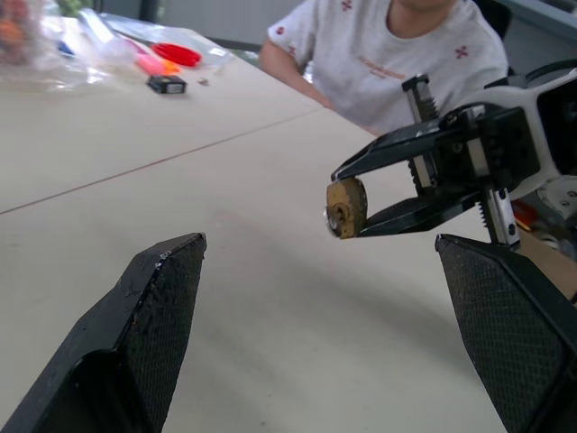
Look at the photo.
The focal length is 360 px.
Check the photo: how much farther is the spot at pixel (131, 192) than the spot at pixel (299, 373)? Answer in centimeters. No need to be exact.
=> 7 cm
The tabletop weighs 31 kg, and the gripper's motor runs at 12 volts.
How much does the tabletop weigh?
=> 31 kg
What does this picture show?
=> A black robotic gripper holds a small brownish-yellow object above a pale tabletop, with a person in a patterned white shirt behind it and plastic bags and small items at the far left.
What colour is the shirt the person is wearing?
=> The shirt is white with small red designs.
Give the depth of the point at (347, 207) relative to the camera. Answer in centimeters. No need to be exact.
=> 17 cm
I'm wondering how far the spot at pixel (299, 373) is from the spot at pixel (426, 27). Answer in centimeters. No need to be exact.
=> 75 cm
